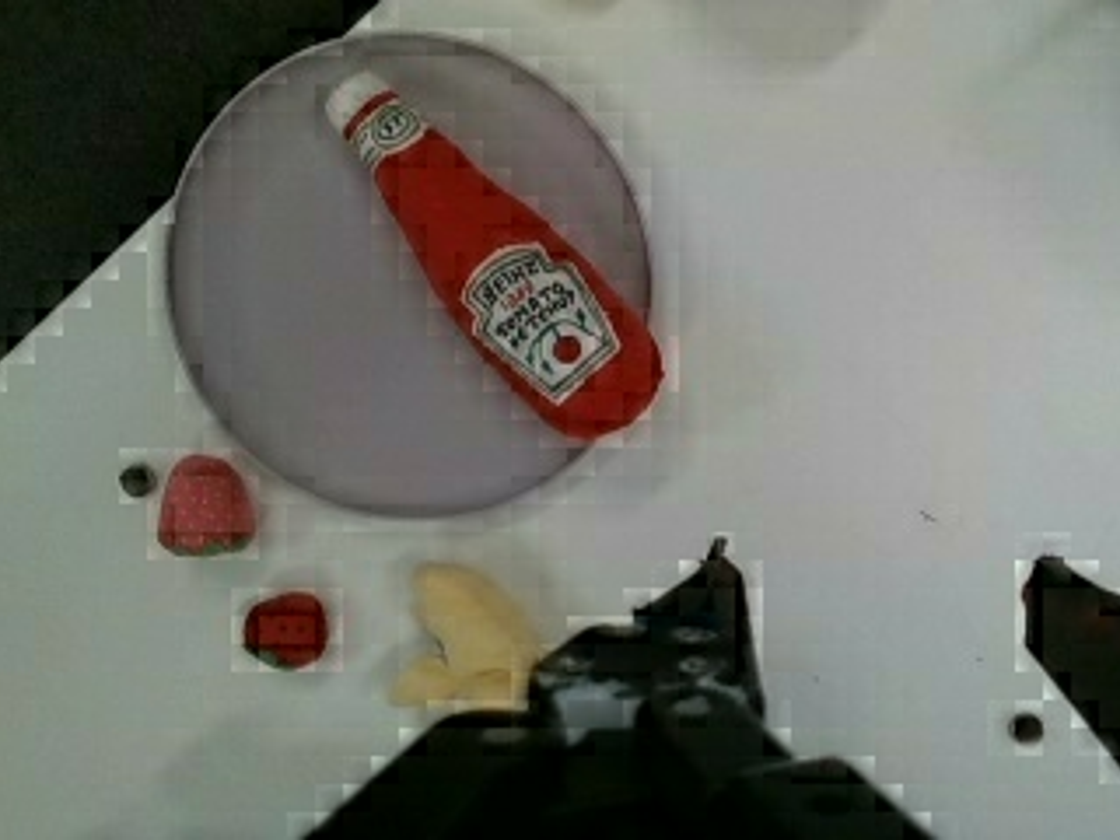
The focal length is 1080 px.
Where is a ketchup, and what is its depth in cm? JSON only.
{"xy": [498, 292], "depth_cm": 50.1}
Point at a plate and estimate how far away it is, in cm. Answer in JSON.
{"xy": [274, 369], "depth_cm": 55.4}
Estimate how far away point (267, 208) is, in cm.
55.3
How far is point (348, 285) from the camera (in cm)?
55.9
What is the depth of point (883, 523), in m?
0.57
